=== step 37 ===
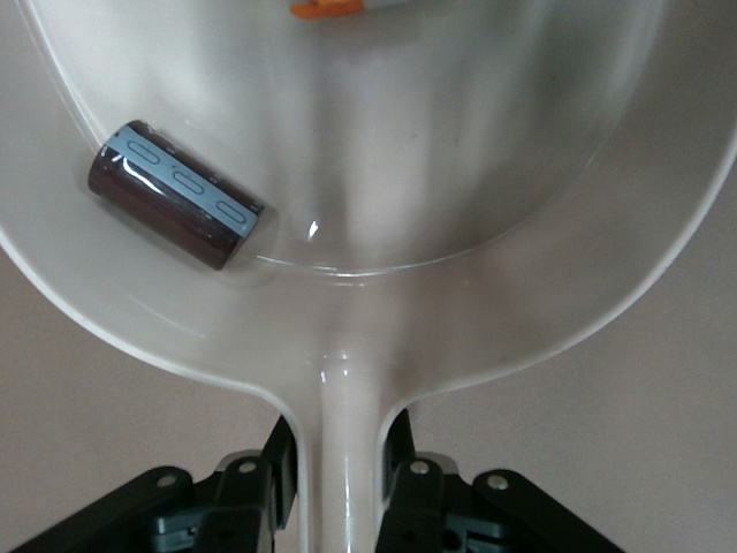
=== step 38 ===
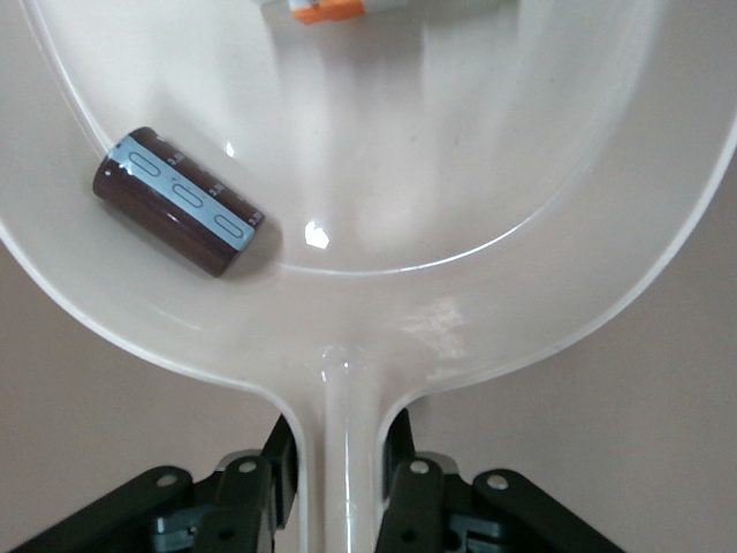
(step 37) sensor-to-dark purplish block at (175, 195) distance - 157 mm
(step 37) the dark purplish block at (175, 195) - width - 30 mm
